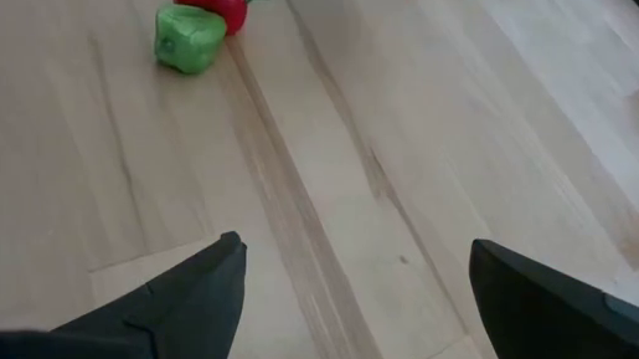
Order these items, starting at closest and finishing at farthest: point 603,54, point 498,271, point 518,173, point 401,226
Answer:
point 498,271, point 401,226, point 518,173, point 603,54

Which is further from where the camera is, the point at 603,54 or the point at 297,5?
the point at 603,54

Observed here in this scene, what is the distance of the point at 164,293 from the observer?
0.070m

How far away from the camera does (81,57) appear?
0.184 meters

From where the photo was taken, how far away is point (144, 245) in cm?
15.3

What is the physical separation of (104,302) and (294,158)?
10.0 cm

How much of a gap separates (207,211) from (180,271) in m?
0.091

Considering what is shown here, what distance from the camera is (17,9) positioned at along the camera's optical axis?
7.31 inches

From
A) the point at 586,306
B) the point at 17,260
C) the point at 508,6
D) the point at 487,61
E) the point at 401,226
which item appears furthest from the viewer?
the point at 508,6

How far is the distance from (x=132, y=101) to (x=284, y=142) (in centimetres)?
7.2

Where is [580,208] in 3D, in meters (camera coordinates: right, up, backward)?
(0.169, -0.019, -0.256)

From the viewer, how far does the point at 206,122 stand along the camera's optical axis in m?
0.190

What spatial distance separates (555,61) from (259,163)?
293mm

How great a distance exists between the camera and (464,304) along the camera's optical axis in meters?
0.189

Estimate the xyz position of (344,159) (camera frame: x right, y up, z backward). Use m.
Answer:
(0.013, 0.010, -0.208)

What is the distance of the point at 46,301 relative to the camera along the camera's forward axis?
0.134 meters

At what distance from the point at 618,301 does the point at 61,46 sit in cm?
22.1

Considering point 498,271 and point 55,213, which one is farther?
point 55,213

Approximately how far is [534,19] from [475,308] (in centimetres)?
30.1

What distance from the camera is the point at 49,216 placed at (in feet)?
0.483

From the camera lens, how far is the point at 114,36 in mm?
196

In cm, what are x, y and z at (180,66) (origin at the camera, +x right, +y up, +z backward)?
(-6.6, 5.4, -19.3)

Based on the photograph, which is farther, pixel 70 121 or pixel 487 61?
pixel 487 61
